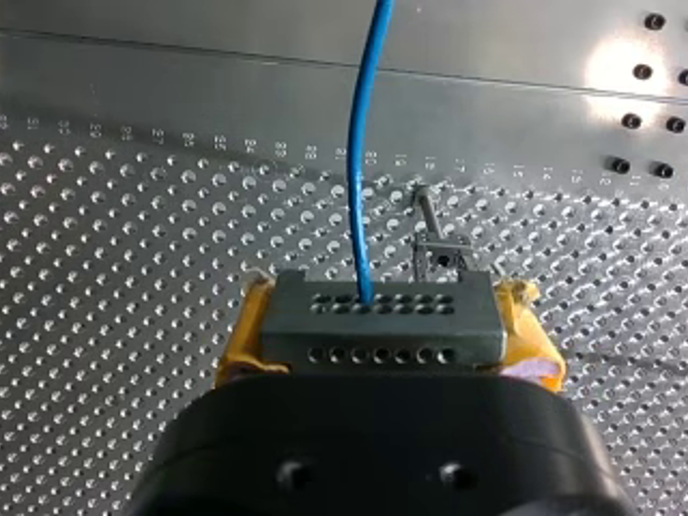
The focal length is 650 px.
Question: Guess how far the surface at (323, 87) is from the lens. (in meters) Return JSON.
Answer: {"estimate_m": 0.440}

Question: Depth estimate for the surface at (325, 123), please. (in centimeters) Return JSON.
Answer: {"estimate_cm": 44.8}

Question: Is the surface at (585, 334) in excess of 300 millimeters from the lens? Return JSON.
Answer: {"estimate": true}

